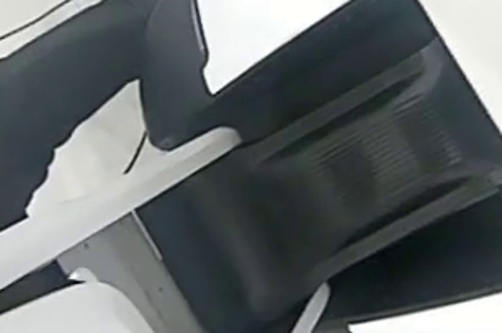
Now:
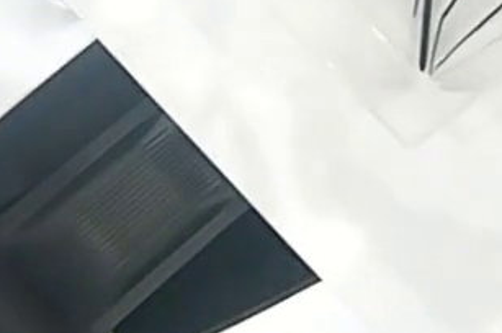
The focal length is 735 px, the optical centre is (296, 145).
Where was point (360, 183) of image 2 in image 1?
out of view
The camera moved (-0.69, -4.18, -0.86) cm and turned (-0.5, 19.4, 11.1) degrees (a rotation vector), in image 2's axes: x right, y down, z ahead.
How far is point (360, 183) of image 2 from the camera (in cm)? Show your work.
In image 1: out of view, so can't triangulate
Estimated depth ≈ 26.3 cm
